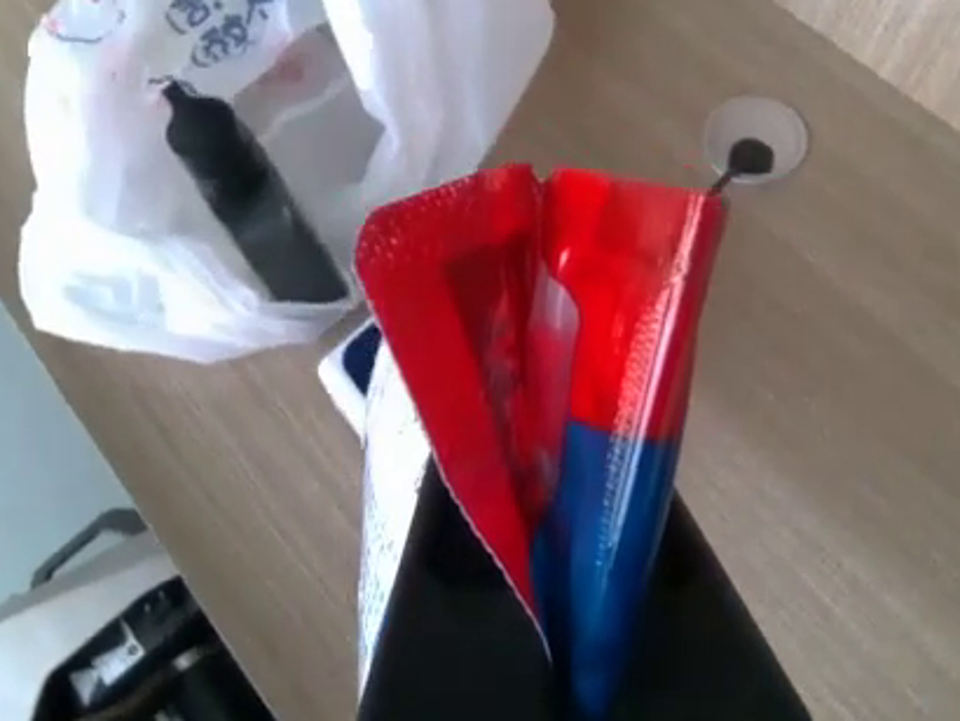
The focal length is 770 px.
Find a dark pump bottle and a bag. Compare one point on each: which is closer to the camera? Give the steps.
Dark pump bottle: at (221, 155), depth ≈ 33.0 cm
Bag: at (368, 73), depth ≈ 37.8 cm
Comparison: 33.0 < 37.8
Closer: dark pump bottle
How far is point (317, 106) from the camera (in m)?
0.483
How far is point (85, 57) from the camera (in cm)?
43.2
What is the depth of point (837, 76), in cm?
44.1
